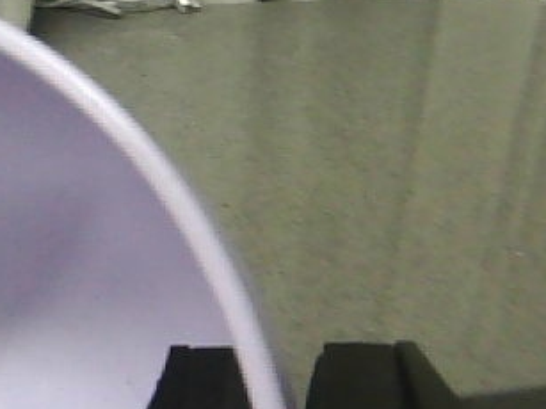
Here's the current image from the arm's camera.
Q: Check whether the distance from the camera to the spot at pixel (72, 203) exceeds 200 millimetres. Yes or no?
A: No
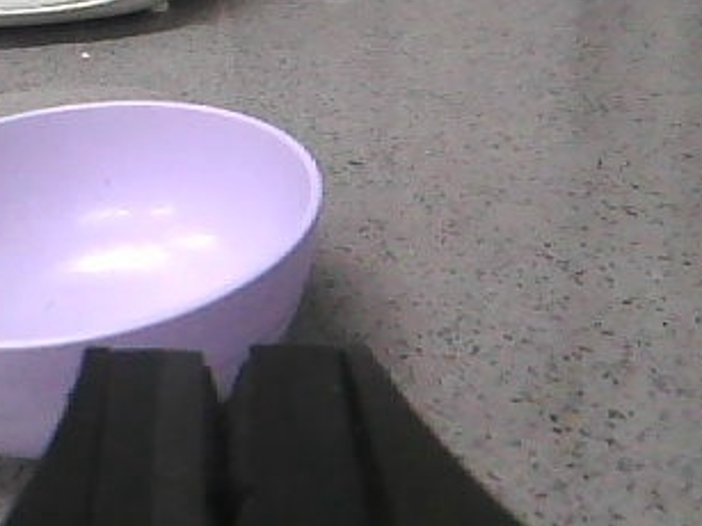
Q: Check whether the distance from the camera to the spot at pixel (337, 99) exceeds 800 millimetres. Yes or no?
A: No
